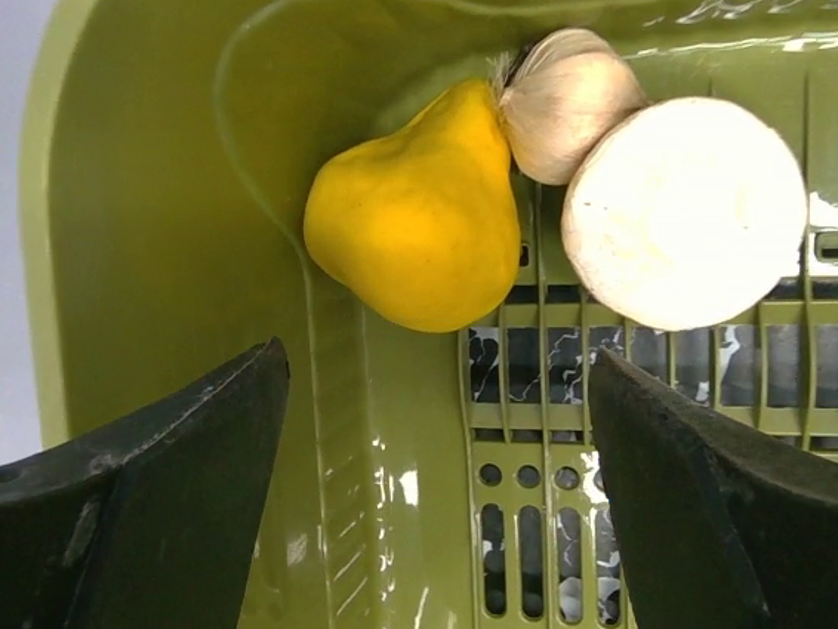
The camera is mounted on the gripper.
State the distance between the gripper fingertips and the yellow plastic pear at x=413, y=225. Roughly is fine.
Measured from the fingertips, the yellow plastic pear at x=413, y=225 is 56 millimeters away.
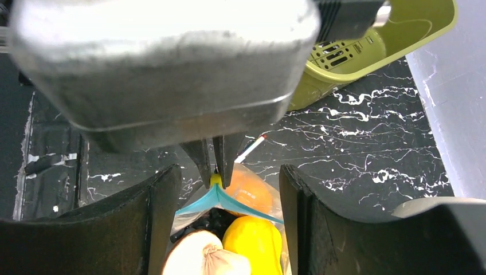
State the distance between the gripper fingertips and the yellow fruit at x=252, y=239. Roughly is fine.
Measured from the fingertips, the yellow fruit at x=252, y=239 is 162 millimeters away.
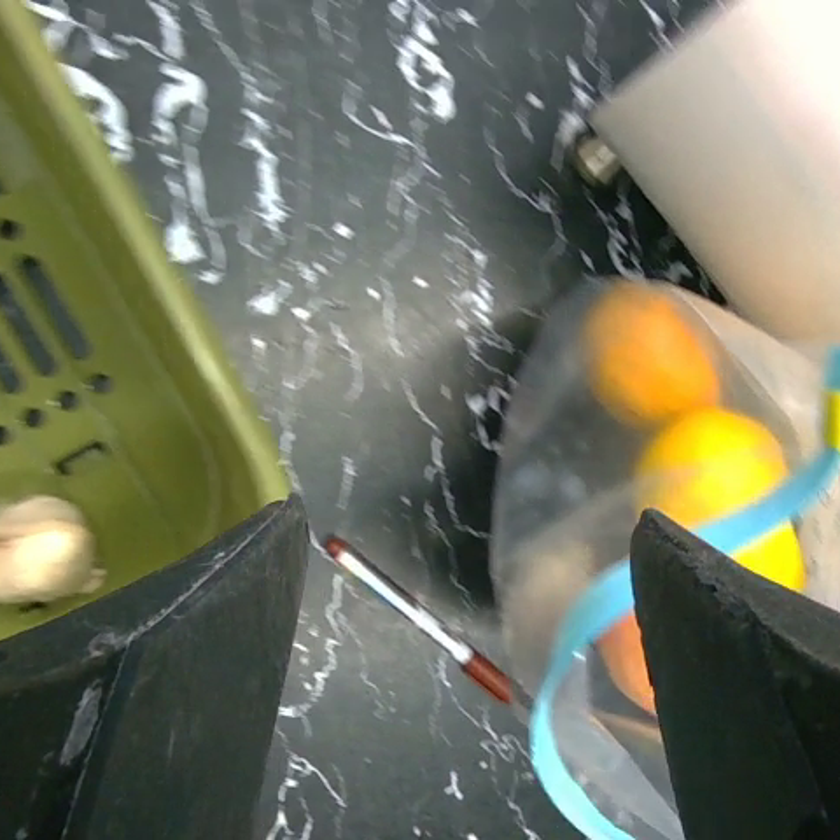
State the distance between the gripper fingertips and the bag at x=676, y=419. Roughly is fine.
Measured from the fingertips, the bag at x=676, y=419 is 198 millimeters away.
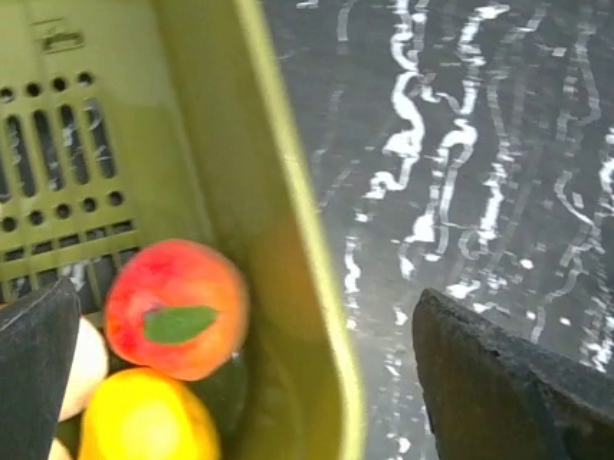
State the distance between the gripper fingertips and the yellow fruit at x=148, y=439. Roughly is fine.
Measured from the fingertips, the yellow fruit at x=148, y=439 is 176 millimeters away.
